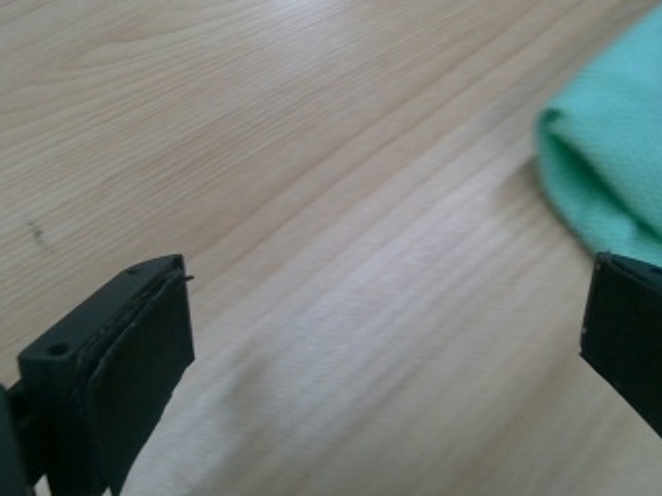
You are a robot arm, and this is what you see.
Query: If you stretched a string from the surface at column 87, row 294 straight to the surface at column 652, row 60, how long would it be? [cm] Return JSON.
Result: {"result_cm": 19}
Query: distance camera the surface at column 34, row 356
[cm] Return JSON.
Result: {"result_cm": 6}
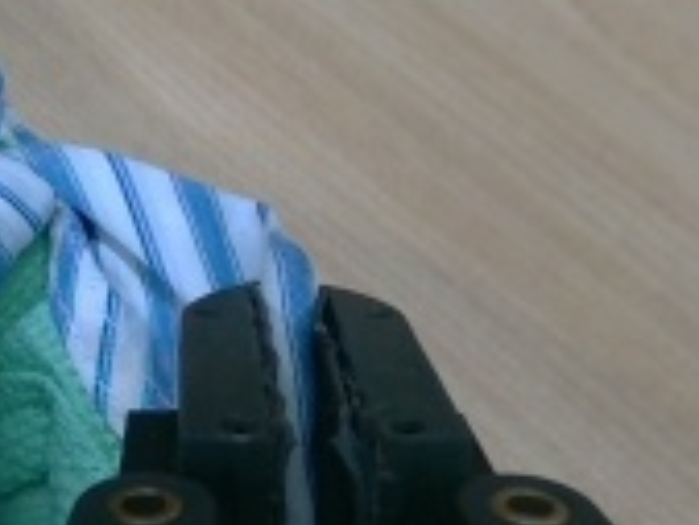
Query: If you stretched a string from the surface at column 14, row 465 straight to the surface at column 672, row 233, how long would it be? [cm] Return JSON.
Result: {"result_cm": 12}
Query: distance camera the surface at column 262, row 31
[cm] Return JSON.
Result: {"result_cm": 18}
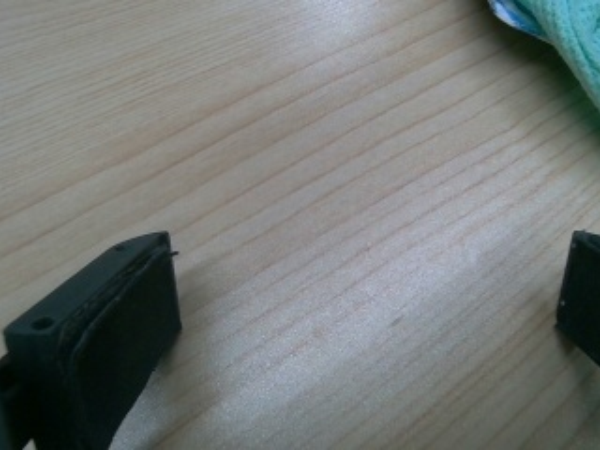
Query: If you stretched a string from the surface at column 2, row 94 straight to the surface at column 244, row 400, how long would it be? [cm] Return JSON.
Result: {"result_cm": 12}
Query: distance camera the surface at column 2, row 94
[cm] Return JSON.
Result: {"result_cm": 13}
